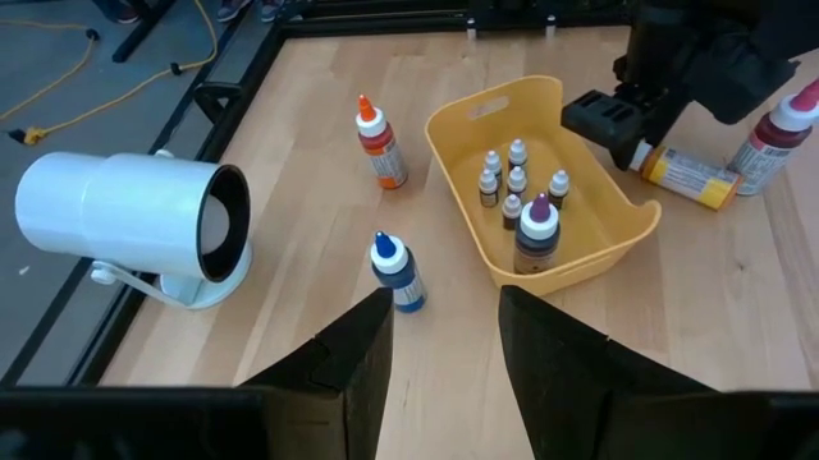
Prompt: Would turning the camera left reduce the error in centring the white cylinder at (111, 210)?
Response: Yes.

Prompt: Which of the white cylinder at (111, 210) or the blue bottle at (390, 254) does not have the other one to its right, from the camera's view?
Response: The blue bottle.

